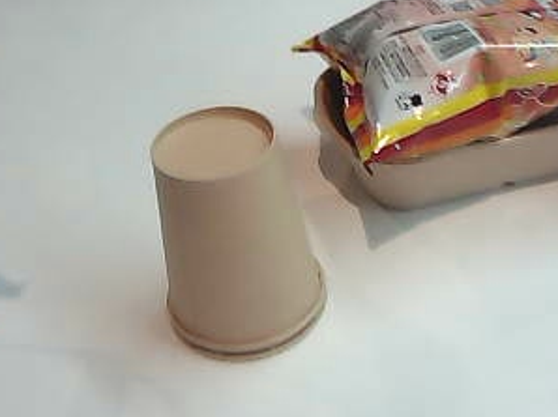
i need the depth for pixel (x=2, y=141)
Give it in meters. roughly 0.57 meters
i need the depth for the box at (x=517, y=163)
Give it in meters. roughly 0.45 meters
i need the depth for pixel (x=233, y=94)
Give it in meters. roughly 0.58 meters
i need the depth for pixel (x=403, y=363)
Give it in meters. roughly 0.39 meters
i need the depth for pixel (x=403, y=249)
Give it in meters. roughly 0.45 meters
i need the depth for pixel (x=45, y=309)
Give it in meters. roughly 0.45 meters
